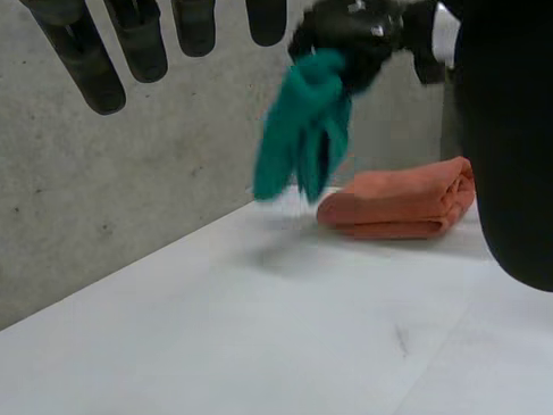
Question: How much larger is the depth of the point at <242, 212> than that of the point at <58, 144> (centimetres)? Round it. Answer in JSON.
Answer: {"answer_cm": 25}

Question: Give the depth of the point at <217, 292> relative to the camera. (in centimetres) Round it. Answer in JSON.
Answer: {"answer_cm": 60}

Question: Using depth, how far is the point at <58, 144> from the point at <371, 106> (centimetres)? Round it. Answer in JSON.
Answer: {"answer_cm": 90}

Question: How far from the camera would you say the point at <82, 252> is (centimetres)? Round it. Answer in JSON.
Answer: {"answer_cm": 71}

